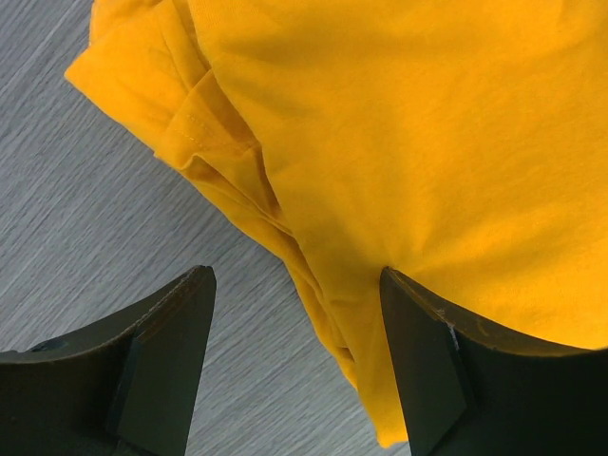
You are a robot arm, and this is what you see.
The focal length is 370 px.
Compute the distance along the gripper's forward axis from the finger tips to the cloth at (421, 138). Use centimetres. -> 3.4 centimetres
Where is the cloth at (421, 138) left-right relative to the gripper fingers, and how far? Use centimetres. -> 4.8 centimetres to the right
